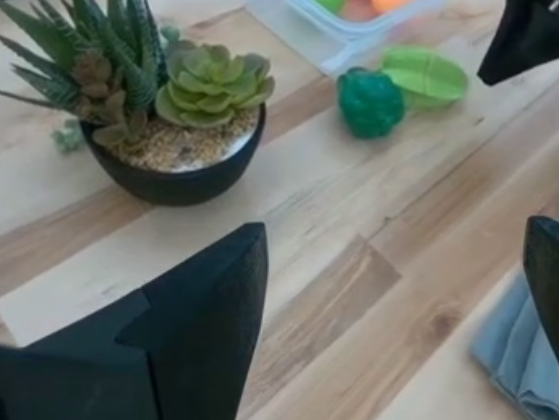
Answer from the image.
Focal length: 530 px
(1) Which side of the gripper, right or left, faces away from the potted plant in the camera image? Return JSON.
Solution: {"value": "right"}
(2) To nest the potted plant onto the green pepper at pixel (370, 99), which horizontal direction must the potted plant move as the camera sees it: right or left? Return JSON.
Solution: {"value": "right"}
